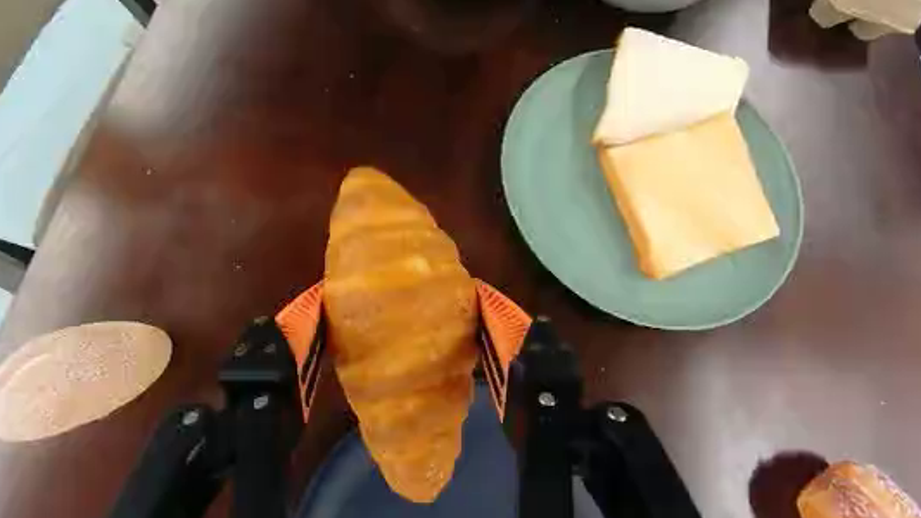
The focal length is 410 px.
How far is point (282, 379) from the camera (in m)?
0.13
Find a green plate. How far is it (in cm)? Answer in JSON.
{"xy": [555, 190], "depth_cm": 35.4}
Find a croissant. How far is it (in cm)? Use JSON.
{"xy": [398, 289], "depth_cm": 15.9}
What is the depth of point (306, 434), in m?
0.30
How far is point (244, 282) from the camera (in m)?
0.33
